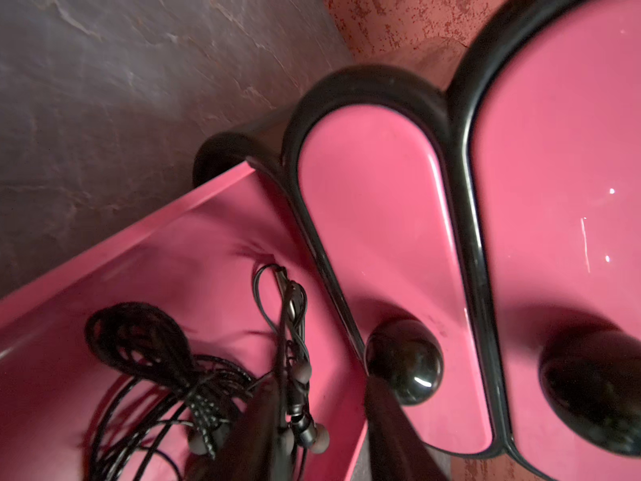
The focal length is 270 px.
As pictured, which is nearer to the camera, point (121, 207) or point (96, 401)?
point (96, 401)

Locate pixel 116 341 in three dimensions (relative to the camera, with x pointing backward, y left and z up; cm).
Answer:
(-9.1, 6.9, -3.2)

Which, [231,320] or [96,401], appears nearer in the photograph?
[96,401]

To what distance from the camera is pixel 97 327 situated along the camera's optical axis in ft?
0.30

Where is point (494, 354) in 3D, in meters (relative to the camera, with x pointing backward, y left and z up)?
(-0.106, -0.068, -0.042)

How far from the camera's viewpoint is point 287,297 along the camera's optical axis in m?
0.15

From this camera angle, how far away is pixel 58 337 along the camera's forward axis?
0.289 ft

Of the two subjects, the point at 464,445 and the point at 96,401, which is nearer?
the point at 96,401

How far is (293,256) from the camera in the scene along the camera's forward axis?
0.584 feet

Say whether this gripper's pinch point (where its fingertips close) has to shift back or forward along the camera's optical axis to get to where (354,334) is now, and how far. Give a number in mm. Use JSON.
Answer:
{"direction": "forward", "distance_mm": 43}

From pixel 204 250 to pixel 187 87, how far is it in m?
0.08

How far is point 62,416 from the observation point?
0.09m

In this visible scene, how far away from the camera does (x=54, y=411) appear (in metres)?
0.09

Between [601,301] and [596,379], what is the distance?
20 millimetres

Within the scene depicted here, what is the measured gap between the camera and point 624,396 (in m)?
0.07

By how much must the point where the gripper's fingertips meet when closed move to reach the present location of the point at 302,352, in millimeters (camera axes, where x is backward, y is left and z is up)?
(-54, 11, -8)

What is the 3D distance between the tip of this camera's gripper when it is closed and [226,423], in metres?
0.04

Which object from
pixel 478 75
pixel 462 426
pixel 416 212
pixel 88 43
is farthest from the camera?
pixel 462 426

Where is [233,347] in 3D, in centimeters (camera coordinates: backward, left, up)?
(-13.9, 4.4, -5.1)

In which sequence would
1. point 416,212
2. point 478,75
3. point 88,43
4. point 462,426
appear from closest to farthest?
point 478,75 < point 416,212 < point 88,43 < point 462,426

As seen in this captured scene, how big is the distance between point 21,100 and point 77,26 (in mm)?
38

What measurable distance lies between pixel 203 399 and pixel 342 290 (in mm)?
68

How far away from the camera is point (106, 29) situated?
0.12m

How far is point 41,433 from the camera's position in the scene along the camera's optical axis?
8.4cm

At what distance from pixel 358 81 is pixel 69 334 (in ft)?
0.39

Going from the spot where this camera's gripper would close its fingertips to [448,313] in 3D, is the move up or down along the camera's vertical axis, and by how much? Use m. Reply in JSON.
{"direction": "up", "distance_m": 0.024}

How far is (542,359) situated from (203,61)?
202 millimetres
